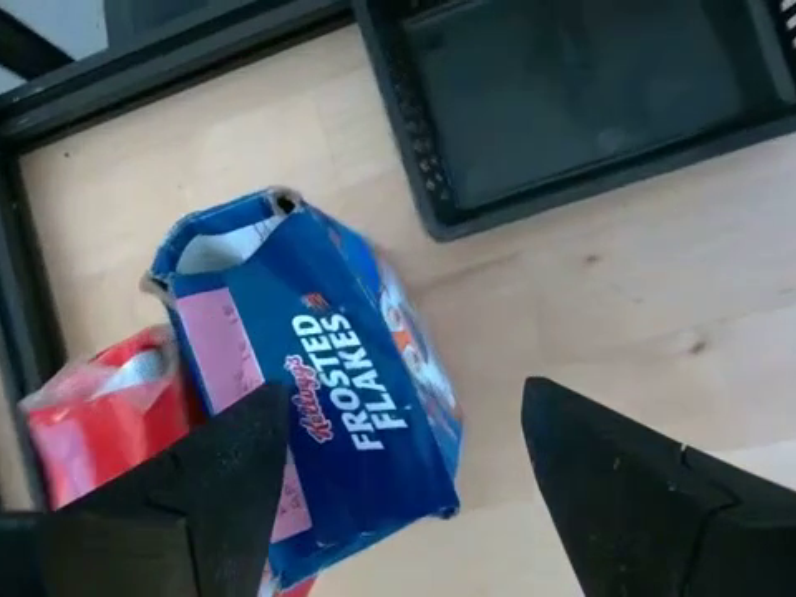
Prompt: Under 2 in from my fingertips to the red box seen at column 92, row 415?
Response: no

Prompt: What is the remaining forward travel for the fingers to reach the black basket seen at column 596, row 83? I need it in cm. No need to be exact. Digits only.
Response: 12

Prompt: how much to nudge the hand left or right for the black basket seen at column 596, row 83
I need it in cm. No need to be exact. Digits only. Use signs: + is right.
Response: 8

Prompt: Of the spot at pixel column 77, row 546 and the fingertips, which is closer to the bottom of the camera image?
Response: the spot at pixel column 77, row 546

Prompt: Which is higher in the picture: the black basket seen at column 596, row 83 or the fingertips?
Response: the black basket seen at column 596, row 83

